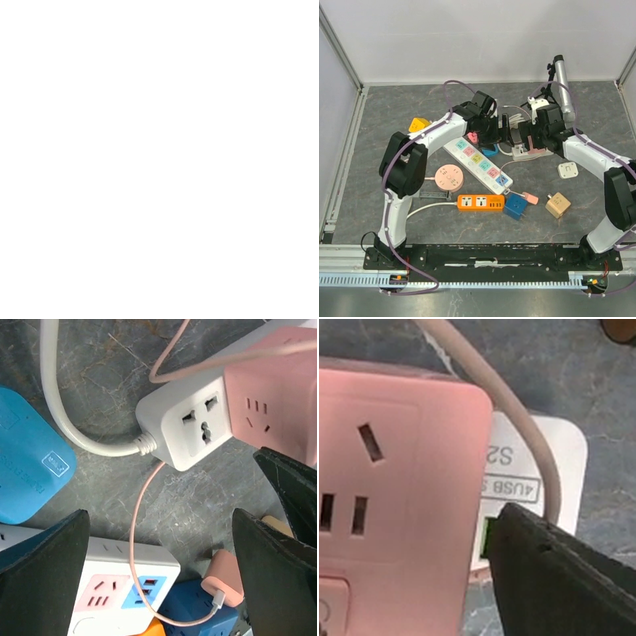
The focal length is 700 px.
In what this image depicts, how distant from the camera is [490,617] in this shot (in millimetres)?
244

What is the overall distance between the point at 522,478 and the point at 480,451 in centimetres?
7.0

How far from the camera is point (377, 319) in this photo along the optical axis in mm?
216

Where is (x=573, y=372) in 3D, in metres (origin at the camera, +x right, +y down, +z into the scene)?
(0.029, -0.034, 0.237)

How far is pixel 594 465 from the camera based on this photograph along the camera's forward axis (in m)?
0.24

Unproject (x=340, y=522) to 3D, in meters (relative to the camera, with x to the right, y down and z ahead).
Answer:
(-0.026, 0.009, 0.131)

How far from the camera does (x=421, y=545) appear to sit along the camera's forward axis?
13.6 cm

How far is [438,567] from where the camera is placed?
0.454ft

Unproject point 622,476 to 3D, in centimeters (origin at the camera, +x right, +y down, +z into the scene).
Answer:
(4.5, -0.1, 24.8)

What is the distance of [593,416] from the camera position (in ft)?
0.79

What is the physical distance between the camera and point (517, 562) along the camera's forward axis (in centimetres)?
13.8

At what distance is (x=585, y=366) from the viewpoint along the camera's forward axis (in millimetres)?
237

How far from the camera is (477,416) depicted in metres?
0.13

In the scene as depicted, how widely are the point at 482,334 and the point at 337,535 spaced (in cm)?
11.4
